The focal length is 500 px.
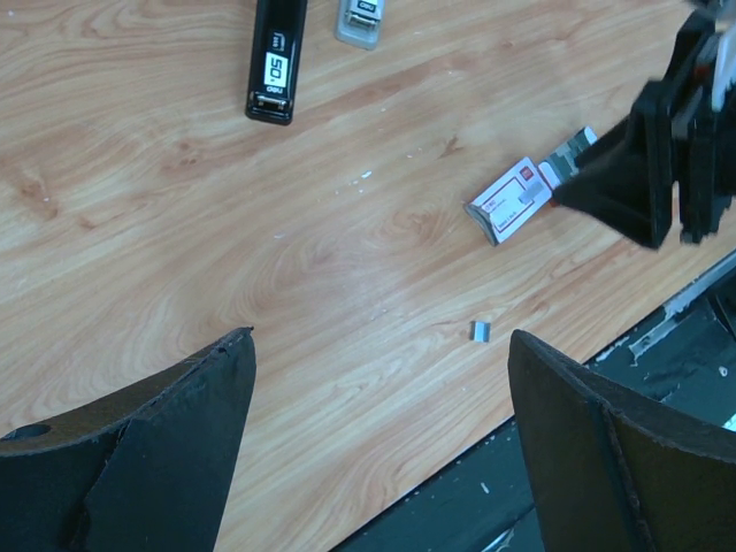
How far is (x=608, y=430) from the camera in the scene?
0.08 metres

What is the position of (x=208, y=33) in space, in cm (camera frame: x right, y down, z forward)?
(-11.0, -16.7, 34.7)

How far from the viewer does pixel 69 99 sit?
31.7 cm

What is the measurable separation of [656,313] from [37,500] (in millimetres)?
466

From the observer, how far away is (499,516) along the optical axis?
0.35 meters

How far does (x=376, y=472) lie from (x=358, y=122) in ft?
0.82

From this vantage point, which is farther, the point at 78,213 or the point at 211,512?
the point at 78,213

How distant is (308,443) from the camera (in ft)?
1.08

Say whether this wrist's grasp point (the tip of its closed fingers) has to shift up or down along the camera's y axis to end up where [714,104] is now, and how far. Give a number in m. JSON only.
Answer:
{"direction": "up", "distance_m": 0.098}

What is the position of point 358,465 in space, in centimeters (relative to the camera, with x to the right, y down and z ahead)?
(-0.7, 12.8, 33.6)

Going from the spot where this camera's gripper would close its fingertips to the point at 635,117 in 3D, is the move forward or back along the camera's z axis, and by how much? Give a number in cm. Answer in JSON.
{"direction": "forward", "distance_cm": 8.6}

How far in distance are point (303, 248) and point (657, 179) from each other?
8.60 inches

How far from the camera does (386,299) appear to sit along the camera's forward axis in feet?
1.17

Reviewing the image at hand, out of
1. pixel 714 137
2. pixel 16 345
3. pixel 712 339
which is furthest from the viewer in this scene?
pixel 712 339

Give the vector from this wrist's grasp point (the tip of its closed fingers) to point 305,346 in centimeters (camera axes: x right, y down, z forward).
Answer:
(-4.6, 2.9, 18.8)

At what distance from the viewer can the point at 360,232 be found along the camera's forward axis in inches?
14.10

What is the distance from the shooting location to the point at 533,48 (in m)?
0.42

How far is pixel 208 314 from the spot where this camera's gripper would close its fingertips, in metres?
0.20

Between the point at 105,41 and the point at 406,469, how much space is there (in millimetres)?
349

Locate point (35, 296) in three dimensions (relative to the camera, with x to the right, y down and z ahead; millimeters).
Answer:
(-197, 12, 298)

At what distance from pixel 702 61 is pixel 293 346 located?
27.5cm

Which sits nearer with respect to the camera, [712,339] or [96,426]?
[96,426]

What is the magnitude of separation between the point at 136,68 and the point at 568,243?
0.34 meters

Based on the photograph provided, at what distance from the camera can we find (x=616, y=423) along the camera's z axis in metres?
0.08

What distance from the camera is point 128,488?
0.248 ft

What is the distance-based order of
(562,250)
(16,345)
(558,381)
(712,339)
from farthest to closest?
(712,339), (562,250), (16,345), (558,381)
